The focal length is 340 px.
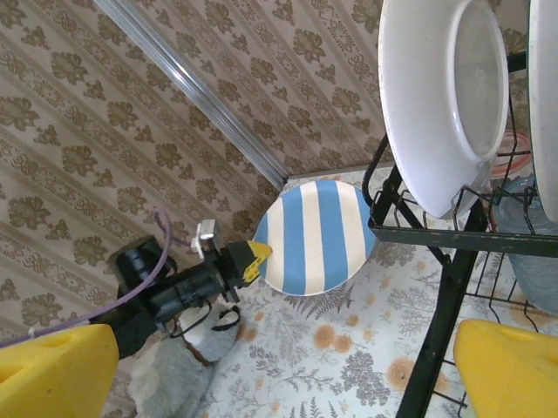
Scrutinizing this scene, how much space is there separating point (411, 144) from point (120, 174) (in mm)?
722

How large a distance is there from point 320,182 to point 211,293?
248 millimetres

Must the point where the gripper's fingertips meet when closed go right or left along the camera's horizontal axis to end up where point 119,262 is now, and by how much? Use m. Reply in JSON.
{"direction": "left", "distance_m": 0.220}

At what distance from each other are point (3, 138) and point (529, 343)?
82.9 centimetres

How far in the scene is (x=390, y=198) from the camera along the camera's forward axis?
30.7 centimetres

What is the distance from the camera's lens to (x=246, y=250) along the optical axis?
1.723 ft

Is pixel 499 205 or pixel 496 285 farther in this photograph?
pixel 496 285

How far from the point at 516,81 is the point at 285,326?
547mm

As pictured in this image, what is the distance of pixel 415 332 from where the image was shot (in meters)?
0.465

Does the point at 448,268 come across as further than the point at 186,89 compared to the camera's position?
No

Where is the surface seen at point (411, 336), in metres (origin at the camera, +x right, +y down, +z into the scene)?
(0.178, 0.176, 0.465)

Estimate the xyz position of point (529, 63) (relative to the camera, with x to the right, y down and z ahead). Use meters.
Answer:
(0.105, -0.062, 0.143)

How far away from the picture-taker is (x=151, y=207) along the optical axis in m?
0.814

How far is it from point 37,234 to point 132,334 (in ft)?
1.268

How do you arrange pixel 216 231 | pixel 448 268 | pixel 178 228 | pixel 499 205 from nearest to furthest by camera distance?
pixel 499 205 < pixel 448 268 < pixel 216 231 < pixel 178 228

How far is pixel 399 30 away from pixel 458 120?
0.068 meters

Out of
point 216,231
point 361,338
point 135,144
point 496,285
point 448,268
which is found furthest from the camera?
point 135,144

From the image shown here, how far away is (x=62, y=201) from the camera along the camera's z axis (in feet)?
2.291

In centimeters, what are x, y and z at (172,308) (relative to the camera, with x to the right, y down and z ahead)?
(-15.5, 14.2, 48.1)

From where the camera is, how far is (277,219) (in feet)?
1.900

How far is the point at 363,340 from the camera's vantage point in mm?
509

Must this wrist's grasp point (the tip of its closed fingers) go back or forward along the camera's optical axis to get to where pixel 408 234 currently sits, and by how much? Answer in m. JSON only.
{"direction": "forward", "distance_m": 0.166}

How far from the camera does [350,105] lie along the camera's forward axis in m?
0.700

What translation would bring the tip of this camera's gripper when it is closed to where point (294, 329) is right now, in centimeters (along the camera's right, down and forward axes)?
(2.2, 18.1, 51.5)

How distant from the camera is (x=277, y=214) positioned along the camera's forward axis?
0.584 m

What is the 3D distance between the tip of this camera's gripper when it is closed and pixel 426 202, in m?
0.171

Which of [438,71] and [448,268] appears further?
[448,268]
